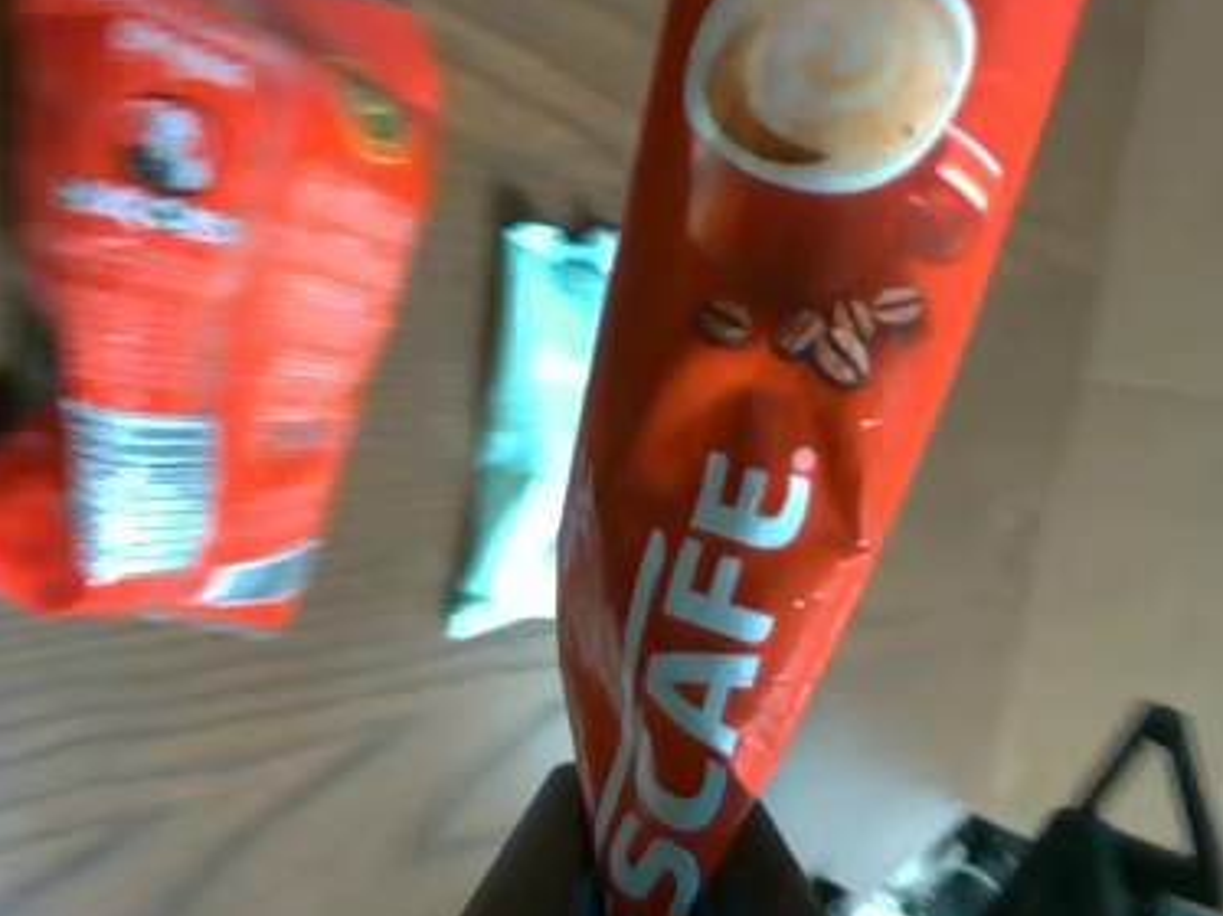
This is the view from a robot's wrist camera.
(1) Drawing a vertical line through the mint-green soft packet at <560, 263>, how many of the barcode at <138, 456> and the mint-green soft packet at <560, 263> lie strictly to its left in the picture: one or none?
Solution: one
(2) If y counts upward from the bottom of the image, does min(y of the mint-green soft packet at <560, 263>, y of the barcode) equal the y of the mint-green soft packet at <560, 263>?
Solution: no
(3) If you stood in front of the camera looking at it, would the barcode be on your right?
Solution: yes
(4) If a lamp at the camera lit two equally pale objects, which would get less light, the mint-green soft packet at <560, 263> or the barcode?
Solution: the mint-green soft packet
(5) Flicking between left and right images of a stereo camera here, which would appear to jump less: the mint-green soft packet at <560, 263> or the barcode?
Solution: the mint-green soft packet
